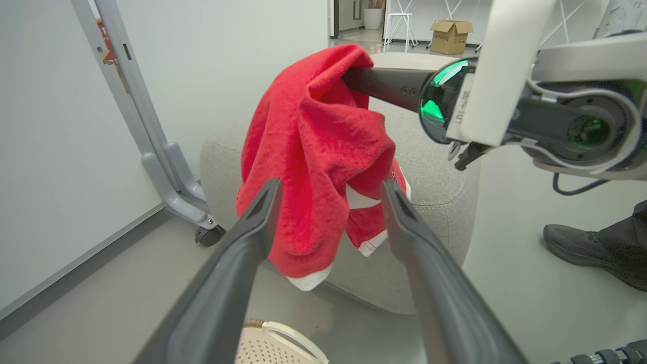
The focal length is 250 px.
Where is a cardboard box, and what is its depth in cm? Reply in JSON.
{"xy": [449, 35], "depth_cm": 280.2}
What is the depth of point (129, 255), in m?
0.665
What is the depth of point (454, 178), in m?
0.372
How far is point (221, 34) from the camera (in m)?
0.757
